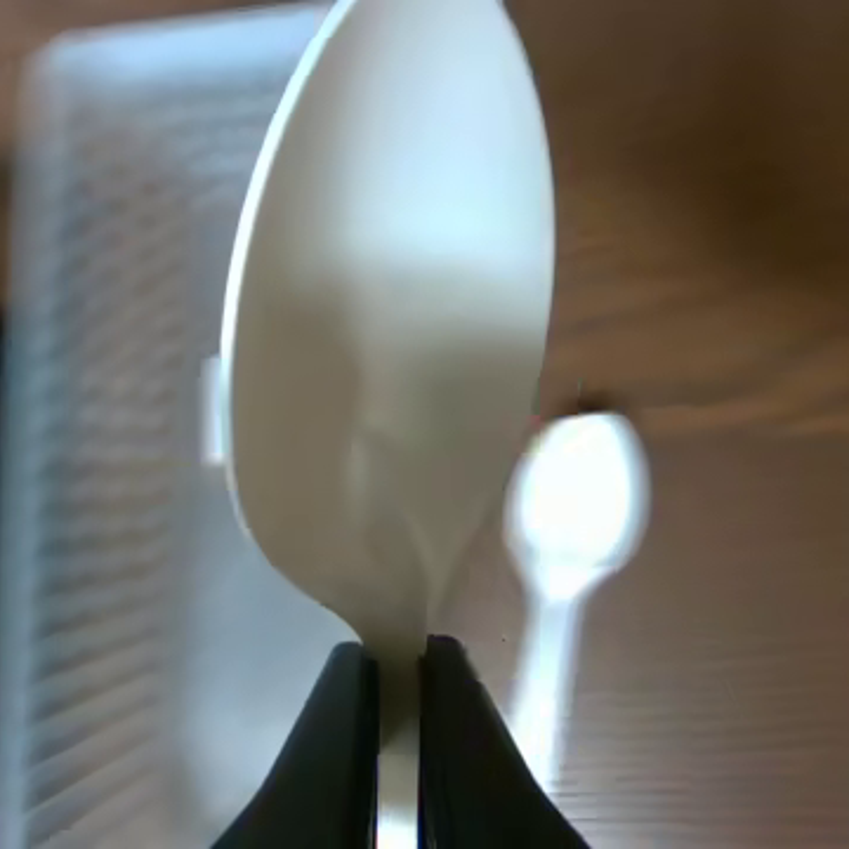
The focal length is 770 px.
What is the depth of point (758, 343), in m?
0.275
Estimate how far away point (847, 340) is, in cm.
26.8
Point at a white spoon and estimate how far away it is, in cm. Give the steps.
Position in the image: (581, 486)
Opposite edges: (511, 704), (608, 413)
Size in the image = √((608 - 511)² + (704 - 413)²) = 307 px
Actual size ≈ 11.5 cm
Depth = focal length × actual size / size in the image = 770 × 11.5 / 307 = 28.8 cm
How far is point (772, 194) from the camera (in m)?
0.277
